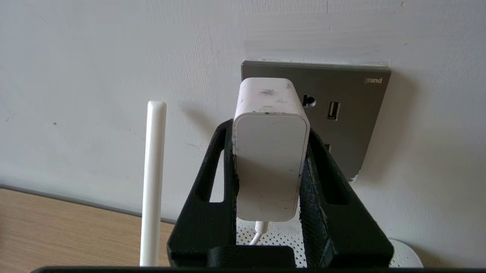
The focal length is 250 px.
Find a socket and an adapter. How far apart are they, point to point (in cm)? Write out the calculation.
Socket: at (343, 114), depth ≈ 14.7 cm
Adapter: at (270, 152), depth ≈ 10.0 cm
Gap in the image plane ≈ 5.3 cm
Depth gap = 14.7 − 10.0 = 4.7 cm
Distance = √(gap in the image plane² + depth gap²) = √(5.3² + 4.7²) = 7.1 cm
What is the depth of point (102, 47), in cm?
17.5
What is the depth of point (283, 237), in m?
0.209
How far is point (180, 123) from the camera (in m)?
0.195
